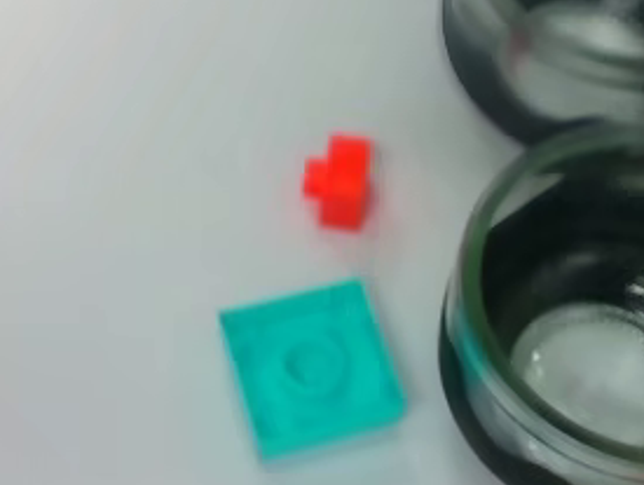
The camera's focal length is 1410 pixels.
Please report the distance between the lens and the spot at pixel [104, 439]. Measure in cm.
Seen from the camera, the spot at pixel [104, 439] lies at a depth of 29.5 centimetres.
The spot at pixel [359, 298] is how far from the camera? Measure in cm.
In this image, the depth of the spot at pixel [359, 298] is roughly 30.6 centimetres.
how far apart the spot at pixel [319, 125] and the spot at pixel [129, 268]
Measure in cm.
Between the spot at pixel [319, 125] and the spot at pixel [129, 268], the distance is 5.8 centimetres.
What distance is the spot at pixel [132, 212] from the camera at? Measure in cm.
Along the camera's viewing axis, the spot at pixel [132, 212] is 32.2 centimetres out.
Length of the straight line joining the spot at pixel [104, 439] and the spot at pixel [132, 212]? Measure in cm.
As the crow flies, the spot at pixel [104, 439] to the spot at pixel [132, 212] is 5.5 centimetres.
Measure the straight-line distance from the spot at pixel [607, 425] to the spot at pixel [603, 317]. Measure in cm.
A string stretched from the spot at pixel [607, 425] to the spot at pixel [603, 317] would measure 2.5 centimetres.
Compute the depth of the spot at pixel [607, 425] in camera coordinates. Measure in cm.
Relative to the camera, the spot at pixel [607, 425] sits at a depth of 29.9 centimetres.
